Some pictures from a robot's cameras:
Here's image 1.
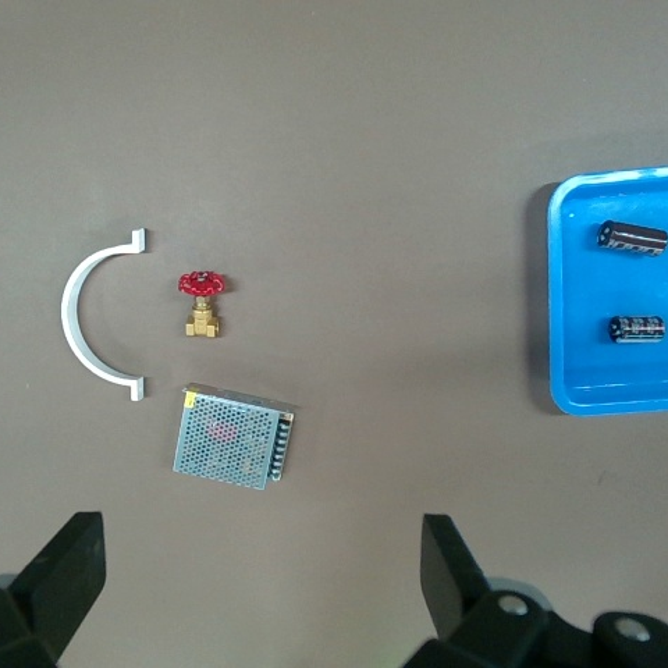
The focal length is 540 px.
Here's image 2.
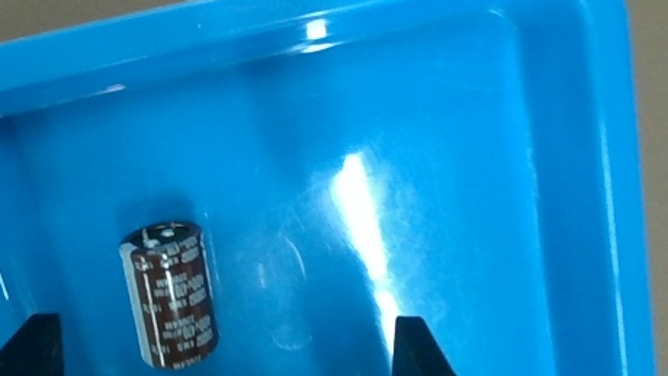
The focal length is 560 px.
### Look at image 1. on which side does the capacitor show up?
Right.

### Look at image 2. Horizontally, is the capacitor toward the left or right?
Left.

